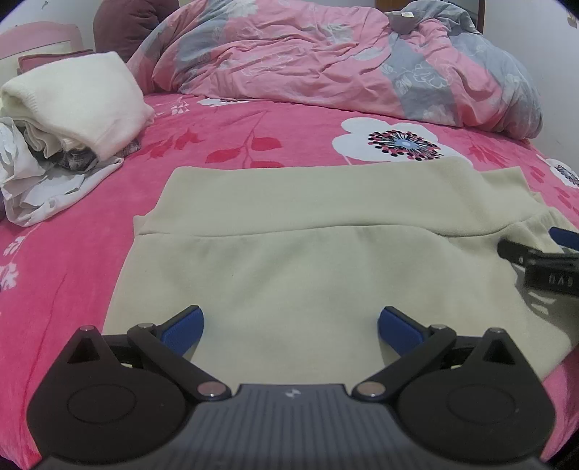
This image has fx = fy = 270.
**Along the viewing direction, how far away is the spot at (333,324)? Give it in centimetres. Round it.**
14 centimetres

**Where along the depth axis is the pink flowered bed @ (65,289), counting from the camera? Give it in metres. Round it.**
0.16 metres

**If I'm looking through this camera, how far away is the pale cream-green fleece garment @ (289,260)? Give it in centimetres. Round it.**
16 centimetres

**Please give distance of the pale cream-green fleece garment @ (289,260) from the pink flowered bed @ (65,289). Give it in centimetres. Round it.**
18 centimetres

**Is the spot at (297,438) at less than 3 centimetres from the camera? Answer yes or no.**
no

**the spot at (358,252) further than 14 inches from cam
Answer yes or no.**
no

